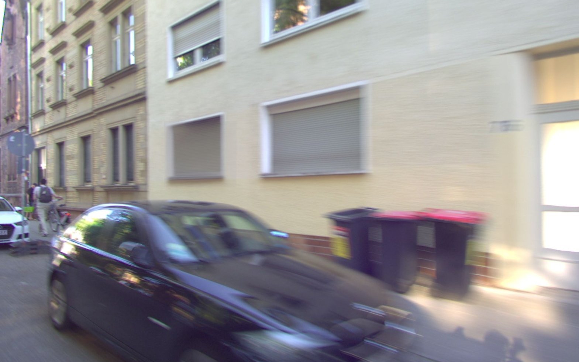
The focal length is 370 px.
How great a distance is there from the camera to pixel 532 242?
4.76 meters

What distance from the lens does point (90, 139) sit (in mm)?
14090

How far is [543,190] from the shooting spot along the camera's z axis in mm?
5010

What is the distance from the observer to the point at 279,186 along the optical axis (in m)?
7.43

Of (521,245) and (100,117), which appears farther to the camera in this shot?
(100,117)

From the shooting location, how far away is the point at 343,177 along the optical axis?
21.3ft

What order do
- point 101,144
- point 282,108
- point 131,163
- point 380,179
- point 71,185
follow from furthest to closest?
point 71,185 > point 101,144 > point 131,163 > point 282,108 > point 380,179

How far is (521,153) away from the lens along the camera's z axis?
482 cm

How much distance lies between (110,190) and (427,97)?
420 inches

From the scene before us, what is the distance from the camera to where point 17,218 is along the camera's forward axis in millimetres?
9773

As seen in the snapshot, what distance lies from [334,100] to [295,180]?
1642 millimetres

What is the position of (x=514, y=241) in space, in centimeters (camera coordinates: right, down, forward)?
(290, 75, 485)

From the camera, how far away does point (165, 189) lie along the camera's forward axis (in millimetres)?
10108

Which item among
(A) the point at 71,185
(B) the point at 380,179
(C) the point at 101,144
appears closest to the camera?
(B) the point at 380,179

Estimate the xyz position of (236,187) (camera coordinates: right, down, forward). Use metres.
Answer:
(-1.20, 0.15, 8.22)

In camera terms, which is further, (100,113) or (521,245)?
(100,113)

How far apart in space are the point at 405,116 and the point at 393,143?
43 centimetres

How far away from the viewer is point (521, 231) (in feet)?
15.8

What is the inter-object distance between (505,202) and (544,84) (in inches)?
62.7

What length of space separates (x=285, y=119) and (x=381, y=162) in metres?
2.37

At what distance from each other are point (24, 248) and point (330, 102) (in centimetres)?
788

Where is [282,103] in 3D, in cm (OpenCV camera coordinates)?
(-14, -156, 763)

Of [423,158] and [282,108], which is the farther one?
[282,108]
